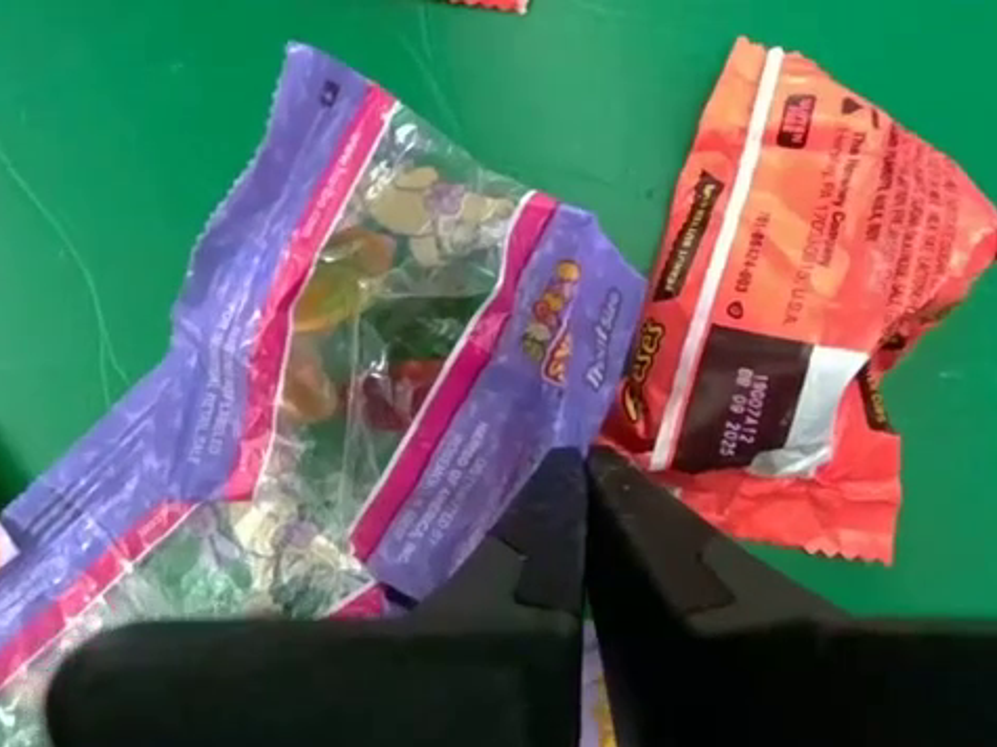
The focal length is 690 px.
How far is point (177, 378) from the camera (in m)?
0.119
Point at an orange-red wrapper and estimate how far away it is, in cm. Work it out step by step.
Pixel: (800, 315)
Edge pixels: (658, 253), (910, 351)
Apparent size = √((910 − 658)² + (351 − 253)²) = 270 px
True size ≈ 4.2 cm
Distance from the camera = focal length × true size ÷ apparent size = 690 × 4.2 ÷ 270 = 10.7 cm
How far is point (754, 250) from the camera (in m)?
0.104
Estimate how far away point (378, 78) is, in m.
0.122
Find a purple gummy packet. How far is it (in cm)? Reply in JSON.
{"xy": [336, 408], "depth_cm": 11.5}
